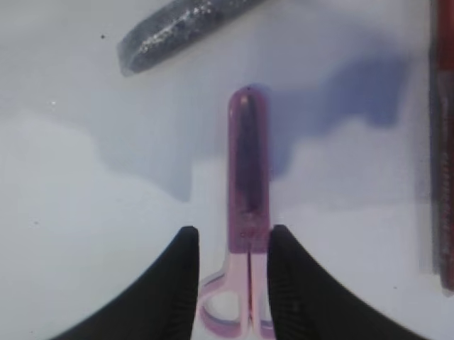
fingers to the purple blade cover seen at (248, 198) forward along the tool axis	2.7 cm
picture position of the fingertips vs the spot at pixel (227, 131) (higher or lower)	lower
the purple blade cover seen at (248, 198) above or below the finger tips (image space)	above
